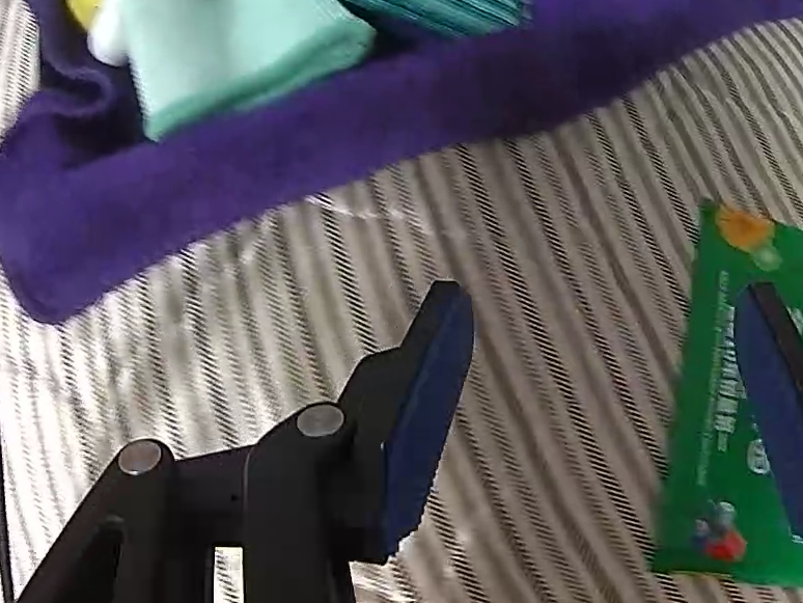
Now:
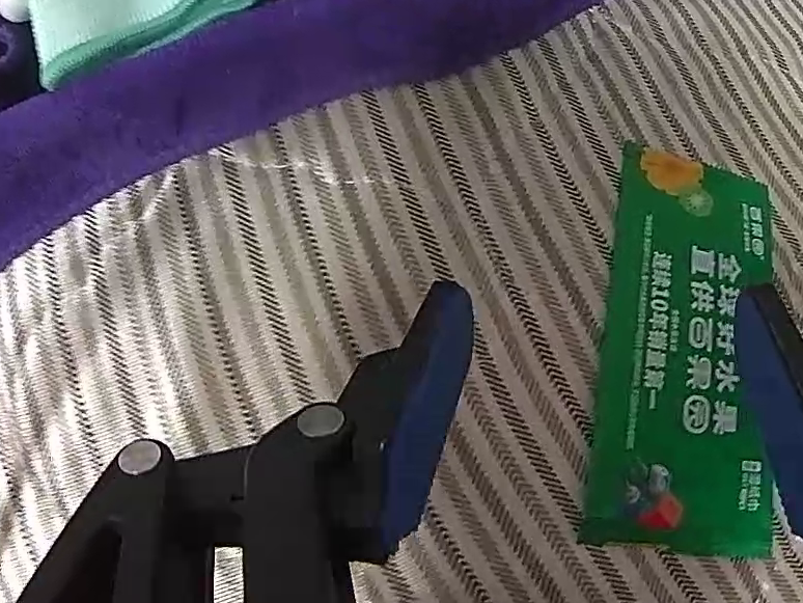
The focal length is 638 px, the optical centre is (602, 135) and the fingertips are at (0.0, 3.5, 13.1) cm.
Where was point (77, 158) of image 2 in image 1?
[174, 201]
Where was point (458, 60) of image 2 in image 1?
[548, 119]
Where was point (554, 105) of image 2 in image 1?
[637, 162]
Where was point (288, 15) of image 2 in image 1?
[391, 75]
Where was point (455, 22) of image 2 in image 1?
[547, 83]
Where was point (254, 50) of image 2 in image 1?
[356, 107]
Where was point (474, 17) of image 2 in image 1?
[565, 78]
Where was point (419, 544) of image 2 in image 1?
[502, 568]
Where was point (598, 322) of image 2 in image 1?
[674, 369]
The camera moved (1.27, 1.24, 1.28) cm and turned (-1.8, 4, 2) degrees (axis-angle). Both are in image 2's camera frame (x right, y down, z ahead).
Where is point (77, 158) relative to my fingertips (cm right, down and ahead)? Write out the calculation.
Match in image 1: (174, 201)
Lens distortion: too large to triangulate
Depth by eye ≈ 12.5 cm
Right of the camera ≈ -13.8 cm
Down from the camera ≈ 0.6 cm
From the fingertips = (right, down, depth) − fingertips = (-13.8, 0.6, 12.5) − (0.0, 3.5, 13.1) = (-13.8, -2.9, -0.6) cm
If I closed now, would that point be between the fingertips? no
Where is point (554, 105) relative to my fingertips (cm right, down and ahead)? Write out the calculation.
Match in image 1: (637, 162)
Lens distortion: small
Corrected for the turn = (637, 162) rotated by (1.8, -4, -2) degrees = (593, 141)
Shift in x = 593 − 554 = 39 px
Pixels from centre = 593 − 602 = -9 px
Depth = (focal length × move right − pixels from centre × move ahead) / shift = (638 × 1.27 − (-9) × 1.28) / 39 = (810.26 − (-11.52)) / 39 = 821.78 / 39 = 21.1 cm
Right of the camera = (x − centre x) × depth / focal length = (554 − 602) × 21.1 / 638 = -1.6 cm
Down from the camera = (y − centre y) × depth / focal length = (105 − 135) × 21.1 / 638 = -1.0 cm
From the fingertips = (right, down, depth) − fingertips = (-1.6, -1.0, 21.1) − (0.0, 3.5, 13.1) = (-1.6, -4.5, 8.0) cm
If I closed now, would that point be between the fingertips? no
